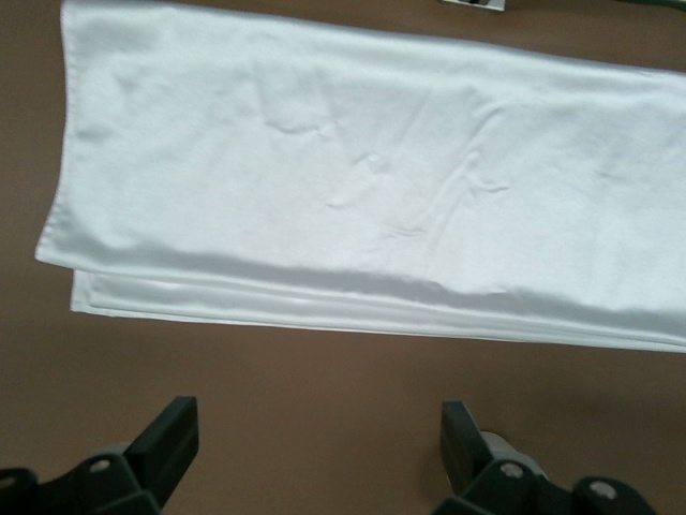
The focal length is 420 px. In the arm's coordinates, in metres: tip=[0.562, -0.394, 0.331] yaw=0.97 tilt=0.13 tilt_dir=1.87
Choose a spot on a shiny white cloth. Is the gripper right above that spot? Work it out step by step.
Shiny white cloth: pixel (272, 171)
Where the gripper would land: (316, 318)
Offset right in the image: about -0.050 m
Offset up in the image: about 0.174 m
Image right, in the arm's axes = (cos(yaw), sin(yaw)) = (cos(0.97), sin(0.97)) = (0.565, 0.825)
Image up, in the arm's axes = (-sin(yaw), cos(yaw)) = (-0.825, 0.565)
Move = offset right * image right + offset up * image up = -0.050 * (0.565, 0.825) + 0.174 * (-0.825, 0.565) = (-0.172, 0.057) m
Target = tip + move = (0.562, -0.394) + (-0.172, 0.057) = (0.390, -0.337) m
Distance to move = sqrt((-0.172)^2 + 0.057^2) = 0.181 m
Lined up (within 0.02 m)? 0.181 >= 0.02, so no
